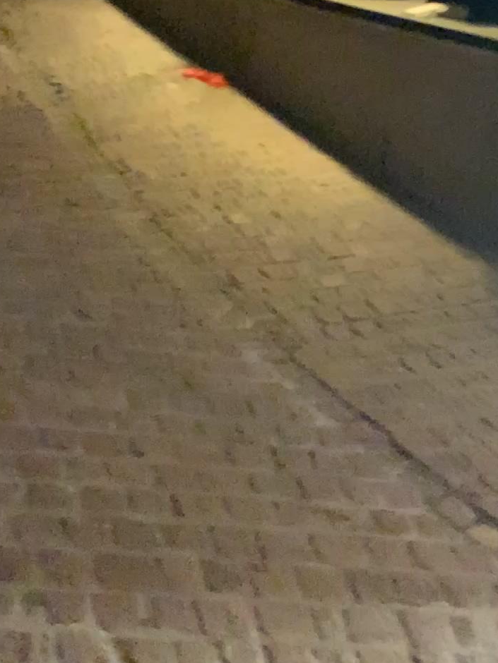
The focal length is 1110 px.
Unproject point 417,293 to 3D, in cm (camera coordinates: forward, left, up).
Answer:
(364, -55, 12)

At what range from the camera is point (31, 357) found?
2.81 meters

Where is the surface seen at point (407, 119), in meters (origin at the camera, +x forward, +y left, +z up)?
(4.51, -0.64, 0.86)

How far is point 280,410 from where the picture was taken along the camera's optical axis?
9.42ft

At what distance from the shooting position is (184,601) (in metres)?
2.11

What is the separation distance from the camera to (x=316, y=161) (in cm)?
470

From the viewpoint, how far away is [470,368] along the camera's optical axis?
128 inches

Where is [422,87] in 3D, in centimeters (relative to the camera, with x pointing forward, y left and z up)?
(441, -69, 97)

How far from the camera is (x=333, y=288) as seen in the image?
3589 millimetres

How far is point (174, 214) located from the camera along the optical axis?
392 centimetres

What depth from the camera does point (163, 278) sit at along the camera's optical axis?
3.44m

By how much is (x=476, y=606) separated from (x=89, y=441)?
0.90 metres

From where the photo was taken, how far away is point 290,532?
7.87 ft
